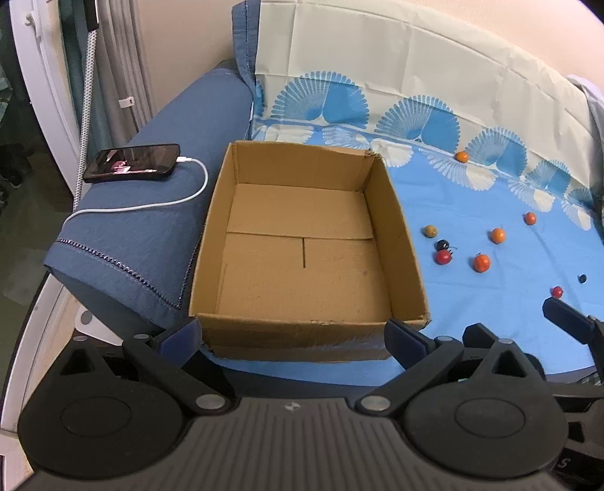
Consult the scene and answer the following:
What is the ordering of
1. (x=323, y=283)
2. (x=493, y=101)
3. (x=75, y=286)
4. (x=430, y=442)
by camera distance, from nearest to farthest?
(x=430, y=442)
(x=75, y=286)
(x=323, y=283)
(x=493, y=101)

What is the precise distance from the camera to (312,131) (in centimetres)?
72.8

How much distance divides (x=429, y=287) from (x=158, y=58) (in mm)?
1110

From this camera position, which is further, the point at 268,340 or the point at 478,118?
the point at 478,118

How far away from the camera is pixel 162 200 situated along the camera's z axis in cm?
34.9

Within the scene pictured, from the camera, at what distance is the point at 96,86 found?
21.78 inches

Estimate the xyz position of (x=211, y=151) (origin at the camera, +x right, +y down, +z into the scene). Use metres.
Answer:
(-0.146, -0.177, 0.458)

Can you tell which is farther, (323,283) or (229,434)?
(323,283)

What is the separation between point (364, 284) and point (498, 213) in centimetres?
49.0

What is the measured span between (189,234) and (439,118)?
2.353 feet

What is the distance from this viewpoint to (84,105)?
19.79 inches

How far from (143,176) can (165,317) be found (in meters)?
0.199

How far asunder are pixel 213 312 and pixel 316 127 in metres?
0.586

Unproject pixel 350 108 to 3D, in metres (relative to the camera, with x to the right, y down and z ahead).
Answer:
(0.150, -0.390, 0.679)

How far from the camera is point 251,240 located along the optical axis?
0.469m

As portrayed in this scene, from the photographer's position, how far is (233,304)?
0.395 m

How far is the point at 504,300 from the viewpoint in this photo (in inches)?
17.78

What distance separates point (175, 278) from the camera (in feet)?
1.182

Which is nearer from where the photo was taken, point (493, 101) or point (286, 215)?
point (286, 215)

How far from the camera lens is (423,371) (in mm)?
72

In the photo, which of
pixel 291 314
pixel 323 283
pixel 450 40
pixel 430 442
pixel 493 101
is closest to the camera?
pixel 430 442

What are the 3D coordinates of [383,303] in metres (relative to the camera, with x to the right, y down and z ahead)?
(0.137, 0.079, 0.415)

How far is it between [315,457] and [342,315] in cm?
36.7
